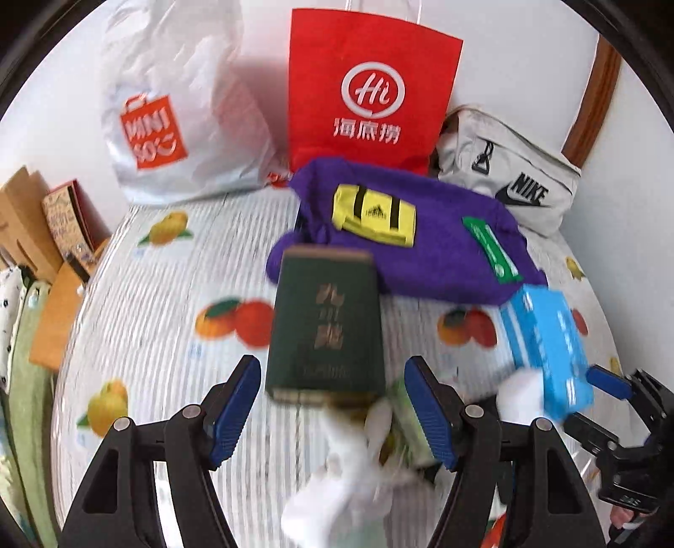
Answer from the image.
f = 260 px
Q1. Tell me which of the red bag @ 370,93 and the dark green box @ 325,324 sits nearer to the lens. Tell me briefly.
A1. Looks like the dark green box.

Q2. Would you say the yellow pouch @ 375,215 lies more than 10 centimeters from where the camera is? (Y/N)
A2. Y.

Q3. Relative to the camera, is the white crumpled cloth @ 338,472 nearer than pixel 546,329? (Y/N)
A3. Y.

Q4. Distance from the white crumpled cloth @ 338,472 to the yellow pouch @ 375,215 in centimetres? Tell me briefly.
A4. Approximately 27.8 centimeters.

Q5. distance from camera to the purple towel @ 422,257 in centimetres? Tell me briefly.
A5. 29.9 centimeters.

